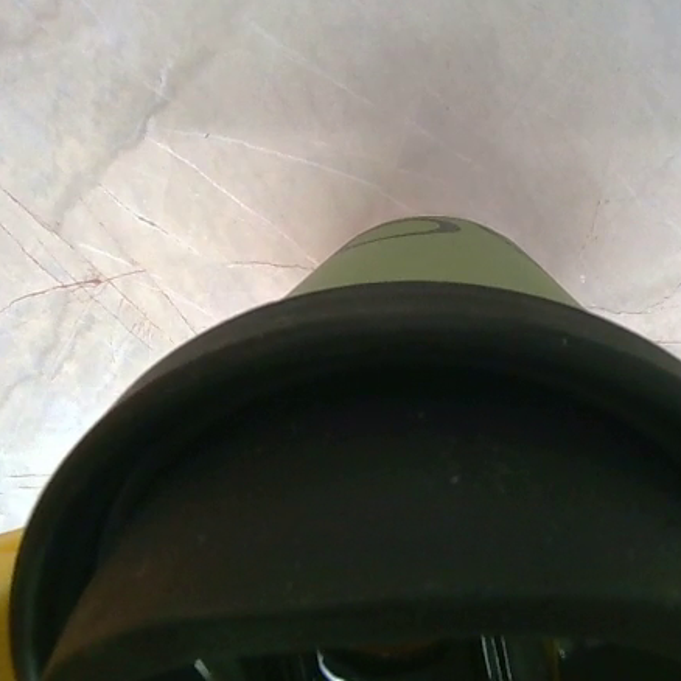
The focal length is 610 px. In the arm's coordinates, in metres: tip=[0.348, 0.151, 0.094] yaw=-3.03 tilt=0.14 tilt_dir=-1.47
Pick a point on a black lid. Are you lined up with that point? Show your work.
Black lid: pixel (431, 464)
Spot straight below the gripper: (430, 344)
Error right in the image ≈ 0.001 m
Error up in the image ≈ 0.034 m (measured in the arm's xy plane; from this camera angle, the point appears below the landing spot)
Image right, in the arm's axes = (cos(yaw), sin(yaw)) = (cos(-3.03), sin(-3.03)) = (-0.994, -0.111)
Image up, in the arm's axes = (-sin(yaw), cos(yaw)) = (0.111, -0.994)
Move = error right × image right + error up × image up = 0.001 × (-0.994, -0.111) + 0.034 × (0.111, -0.994) = (0.003, -0.034) m
New position = tip + move = (0.348, 0.151) + (0.003, -0.034) = (0.351, 0.117) m
Distance to move = √(0.003² + (-0.034)²) = 0.034 m
Lined up (within 0.02 m)? 0.034 ≥ 0.02, so no
